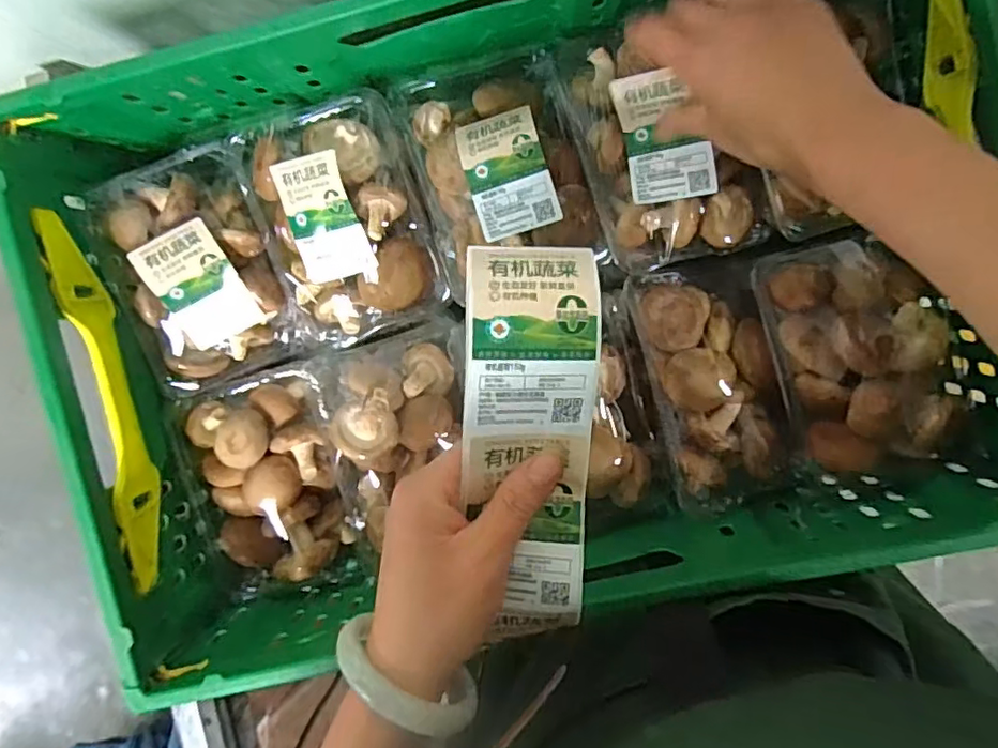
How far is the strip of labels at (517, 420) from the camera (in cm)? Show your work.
Edges: (535, 248), (525, 634)
Physical size: about 18.1 cm
Size in pixels = sqrt((535 - 525)^2 + (634 - 248)^2) = 386 px
Focal length: about 640 px
Distance from the camera = focal length * physical size / size in pixels = 640 * 18.1 / 386 = 30.0 cm
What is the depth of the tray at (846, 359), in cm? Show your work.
Edges: (836, 241), (900, 463)
Physical size: about 16.0 cm
Size in pixels = sqrt((900 - 836)^2 + (463 - 241)^2) = 231 px
Distance from the camera = focal length * physical size / size in pixels = 640 * 16.0 / 231 = 44.3 cm
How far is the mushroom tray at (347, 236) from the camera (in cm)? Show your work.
Edges: (309, 110), (383, 334)
Physical size: about 17.6 cm
Size in pixels = sqrt((383 - 309)^2 + (334 - 110)^2) = 236 px
Distance from the camera = focal length * physical size / size in pixels = 640 * 17.6 / 236 = 47.7 cm
